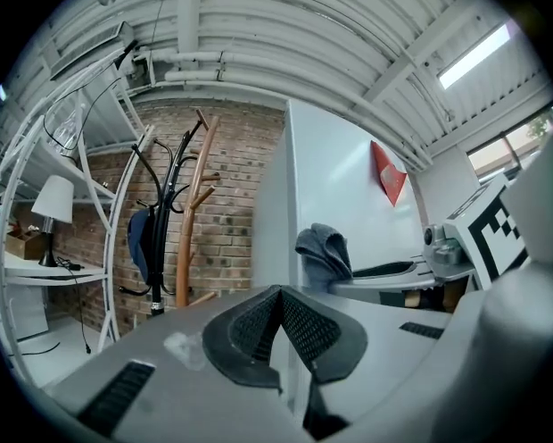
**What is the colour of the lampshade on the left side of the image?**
White

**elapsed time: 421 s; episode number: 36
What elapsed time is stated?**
421 s

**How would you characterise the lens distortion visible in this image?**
Strong wide-angle, fisheye-like distortion

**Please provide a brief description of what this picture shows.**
A wide-angle view from behind a dark gripper shows an indoor space with a brick wall, coat stands, white shelving holding a lamp, a large white panel and a grey-blue cloth.

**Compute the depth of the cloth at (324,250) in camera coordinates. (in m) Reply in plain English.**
Roughly 0.123 m.

